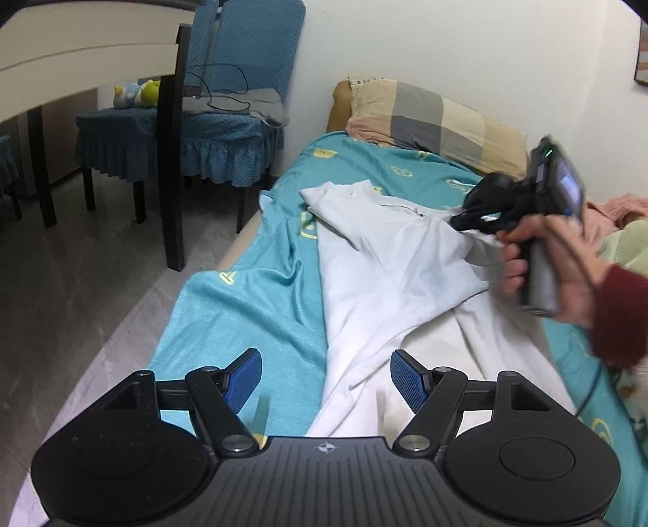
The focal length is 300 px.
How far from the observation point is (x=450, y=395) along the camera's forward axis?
81 mm

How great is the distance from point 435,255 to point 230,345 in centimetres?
24.8

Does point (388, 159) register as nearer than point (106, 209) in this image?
Yes

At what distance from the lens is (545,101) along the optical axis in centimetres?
88.5

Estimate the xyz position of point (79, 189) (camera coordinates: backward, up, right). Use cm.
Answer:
(-108.5, 47.4, -124.1)

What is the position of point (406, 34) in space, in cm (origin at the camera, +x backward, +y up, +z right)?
(-86.5, 98.4, 31.3)

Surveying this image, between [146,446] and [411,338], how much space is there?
0.835ft

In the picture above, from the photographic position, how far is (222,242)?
1.004 m

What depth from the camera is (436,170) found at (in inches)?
29.88

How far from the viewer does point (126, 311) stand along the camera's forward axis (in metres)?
0.694

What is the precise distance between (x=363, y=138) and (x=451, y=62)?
59.3 cm

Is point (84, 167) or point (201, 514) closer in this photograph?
point (201, 514)

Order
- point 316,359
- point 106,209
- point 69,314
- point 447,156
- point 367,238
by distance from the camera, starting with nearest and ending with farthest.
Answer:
point 316,359, point 367,238, point 69,314, point 447,156, point 106,209

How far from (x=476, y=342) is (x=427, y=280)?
0.283ft

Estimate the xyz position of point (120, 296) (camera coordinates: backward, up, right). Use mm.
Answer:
(-723, -39, -593)

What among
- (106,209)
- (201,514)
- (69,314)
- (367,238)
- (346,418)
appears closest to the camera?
(201,514)

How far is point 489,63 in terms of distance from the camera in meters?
0.860

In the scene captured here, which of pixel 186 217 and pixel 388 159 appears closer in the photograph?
pixel 388 159

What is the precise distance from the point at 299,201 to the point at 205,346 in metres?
0.295

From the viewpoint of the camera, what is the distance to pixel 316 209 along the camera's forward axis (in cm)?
40.7

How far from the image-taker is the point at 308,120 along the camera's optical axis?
115.5 centimetres

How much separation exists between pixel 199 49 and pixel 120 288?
979 mm

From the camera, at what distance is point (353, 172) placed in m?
0.614
